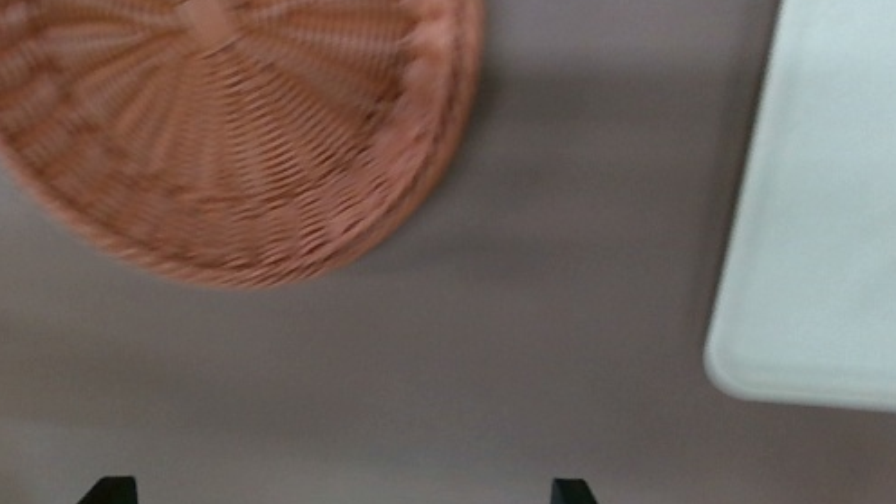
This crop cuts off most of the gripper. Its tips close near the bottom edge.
how far to strafe and how far to raise or lower to aim at the reddish-brown wicker basket at 199,38
I need it in centimeters.
left by 10.1 centimetres, then up by 13.9 centimetres
Forward gap along the approach axis between gripper tips and the reddish-brown wicker basket at 199,38 (centimeters)?
26.0 centimetres
The cream tray at 868,183 closer than 20 centimetres to the fingertips?
no
